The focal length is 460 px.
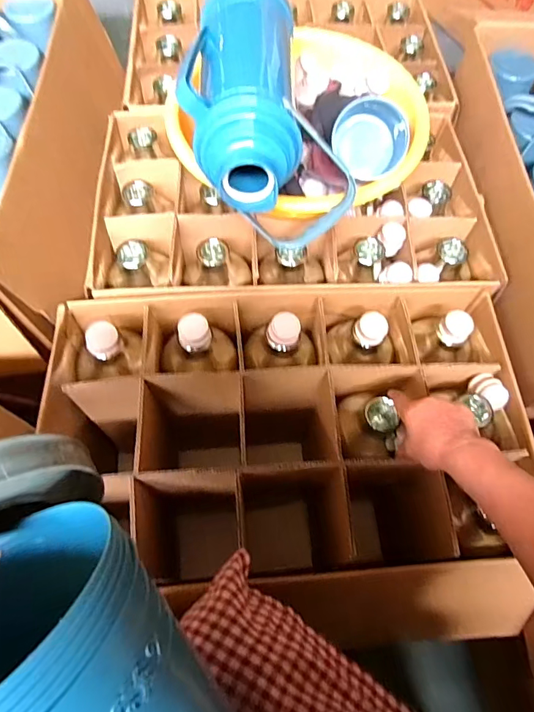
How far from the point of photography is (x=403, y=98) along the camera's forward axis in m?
0.663

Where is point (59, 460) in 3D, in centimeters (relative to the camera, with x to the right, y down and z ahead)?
(-12.8, 6.4, 28.4)

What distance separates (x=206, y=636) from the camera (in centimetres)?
35.0

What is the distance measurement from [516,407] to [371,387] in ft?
0.605

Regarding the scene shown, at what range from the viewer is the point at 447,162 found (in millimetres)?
776

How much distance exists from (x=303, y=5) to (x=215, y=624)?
110.6 centimetres

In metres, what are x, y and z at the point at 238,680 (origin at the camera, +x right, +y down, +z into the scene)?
(-0.020, 0.229, 0.325)

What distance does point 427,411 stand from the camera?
0.508 meters

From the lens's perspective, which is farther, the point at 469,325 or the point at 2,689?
the point at 469,325

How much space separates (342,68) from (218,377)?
52.6 cm

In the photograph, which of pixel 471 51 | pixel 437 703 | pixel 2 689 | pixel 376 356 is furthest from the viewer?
pixel 471 51

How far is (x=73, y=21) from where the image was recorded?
31.67 inches

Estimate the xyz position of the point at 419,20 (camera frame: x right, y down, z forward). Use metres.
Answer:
(0.317, -0.696, 0.950)

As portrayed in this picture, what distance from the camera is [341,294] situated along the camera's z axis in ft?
2.199

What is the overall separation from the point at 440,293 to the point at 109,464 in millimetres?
584

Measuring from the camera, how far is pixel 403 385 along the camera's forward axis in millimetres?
643

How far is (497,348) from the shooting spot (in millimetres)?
629

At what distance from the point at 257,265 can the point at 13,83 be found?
47.7 centimetres

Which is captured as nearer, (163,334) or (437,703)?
(163,334)

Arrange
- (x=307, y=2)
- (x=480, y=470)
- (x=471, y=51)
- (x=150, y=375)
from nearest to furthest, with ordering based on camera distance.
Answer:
(x=480, y=470) → (x=150, y=375) → (x=471, y=51) → (x=307, y=2)

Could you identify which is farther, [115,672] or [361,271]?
[361,271]

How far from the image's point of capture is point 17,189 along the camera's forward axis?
621 mm

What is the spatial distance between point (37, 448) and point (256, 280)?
459 mm
